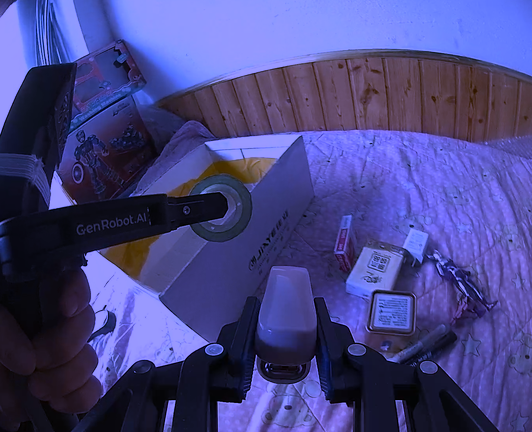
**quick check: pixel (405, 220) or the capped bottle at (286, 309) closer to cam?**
Comparing pixel (405, 220) and the capped bottle at (286, 309), the smaller distance from the camera belongs to the capped bottle at (286, 309).

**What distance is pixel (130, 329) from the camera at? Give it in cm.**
Pixel (130, 329) lies at roughly 31.4 centimetres from the camera.

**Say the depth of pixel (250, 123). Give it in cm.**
The depth of pixel (250, 123) is 77.3 centimetres.

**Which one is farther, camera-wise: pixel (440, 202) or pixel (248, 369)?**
Of pixel (440, 202) and pixel (248, 369), the one farther from the camera is pixel (440, 202).

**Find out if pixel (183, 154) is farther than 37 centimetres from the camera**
yes

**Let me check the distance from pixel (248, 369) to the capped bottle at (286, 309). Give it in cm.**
Going straight from pixel (248, 369) to the capped bottle at (286, 309) covers 2.9 centimetres.

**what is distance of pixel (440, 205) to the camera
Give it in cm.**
The distance between the lens and pixel (440, 205) is 32.1 centimetres.

